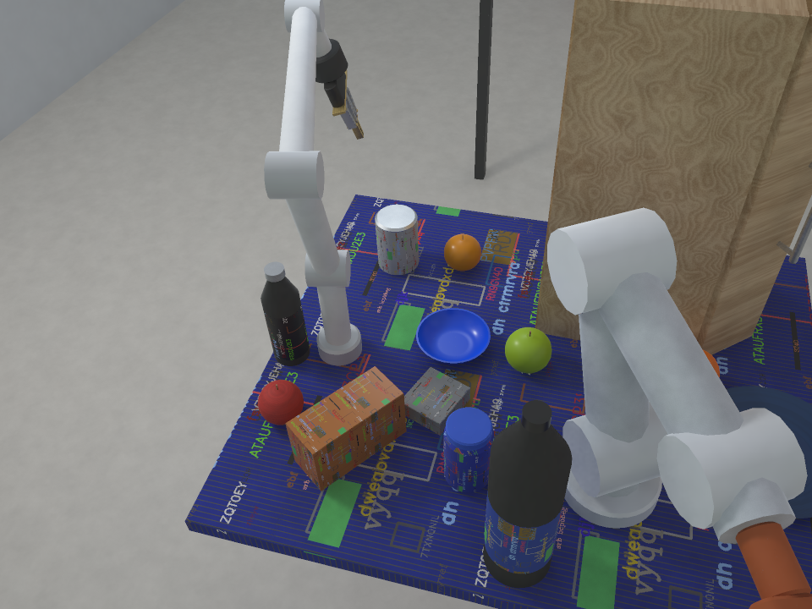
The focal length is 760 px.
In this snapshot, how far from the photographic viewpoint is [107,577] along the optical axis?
6.115 feet

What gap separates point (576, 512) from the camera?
1.026 m

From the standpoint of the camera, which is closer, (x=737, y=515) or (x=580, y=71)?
(x=737, y=515)

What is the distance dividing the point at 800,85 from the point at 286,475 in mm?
824

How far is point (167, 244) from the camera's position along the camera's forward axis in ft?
8.991

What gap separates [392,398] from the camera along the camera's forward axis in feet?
3.484

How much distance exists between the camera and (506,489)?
814 mm

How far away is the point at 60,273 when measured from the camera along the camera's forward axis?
2.653m

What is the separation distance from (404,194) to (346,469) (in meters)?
1.932

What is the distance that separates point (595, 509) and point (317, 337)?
505 millimetres

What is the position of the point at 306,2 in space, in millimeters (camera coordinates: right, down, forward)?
(-165, -503, 1267)

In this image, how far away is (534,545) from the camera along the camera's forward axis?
88.3cm

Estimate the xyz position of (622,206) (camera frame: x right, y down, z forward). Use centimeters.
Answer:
(29.6, -13.4, 104.3)

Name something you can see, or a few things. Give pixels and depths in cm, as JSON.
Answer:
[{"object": "bowl", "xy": [452, 336], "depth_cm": 126.0}]

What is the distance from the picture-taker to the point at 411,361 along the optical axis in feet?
4.036

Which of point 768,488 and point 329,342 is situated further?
point 329,342

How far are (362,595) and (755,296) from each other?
1.151 meters

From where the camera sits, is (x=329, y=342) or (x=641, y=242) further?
(x=329, y=342)
